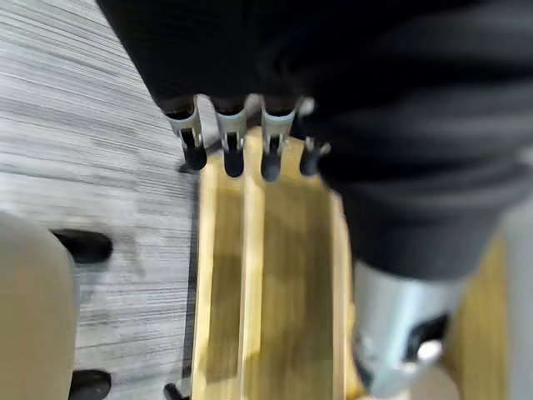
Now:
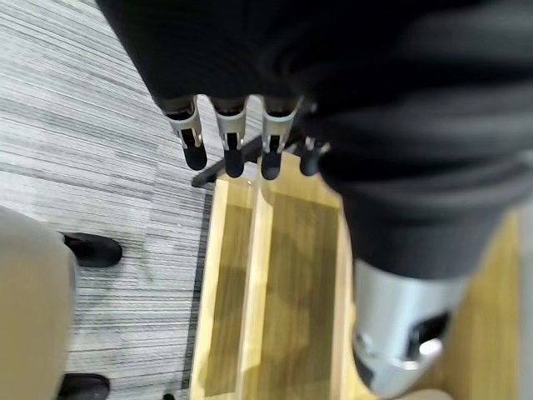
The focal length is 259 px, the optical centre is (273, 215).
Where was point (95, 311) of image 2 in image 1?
[90, 307]
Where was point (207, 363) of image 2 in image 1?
[207, 351]
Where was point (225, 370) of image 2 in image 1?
[226, 355]
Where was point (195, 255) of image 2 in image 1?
[187, 245]
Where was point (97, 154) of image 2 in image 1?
[73, 143]
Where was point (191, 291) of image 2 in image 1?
[186, 281]
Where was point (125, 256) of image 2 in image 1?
[115, 249]
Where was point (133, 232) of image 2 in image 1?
[121, 225]
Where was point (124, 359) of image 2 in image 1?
[124, 353]
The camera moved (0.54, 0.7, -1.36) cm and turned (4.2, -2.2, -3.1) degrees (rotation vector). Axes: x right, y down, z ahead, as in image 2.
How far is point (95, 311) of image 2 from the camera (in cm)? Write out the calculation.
In image 1: (90, 307)
Lens distortion: small
With the camera's turn undone = (90, 307) rotated by (-4.2, 2.2, 3.1) degrees = (95, 316)
Shift in y = 316 − 311 = 5 px, too small to triangulate
Depth ≈ 53.5 cm
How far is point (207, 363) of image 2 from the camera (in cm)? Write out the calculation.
In image 1: (207, 351)
Lens distortion: small
With the camera's turn undone = (207, 351) rotated by (-4.2, 2.2, 3.1) degrees = (207, 371)
Shift in y = 371 − 363 = 8 px, too small to triangulate
Depth ≈ 54.8 cm
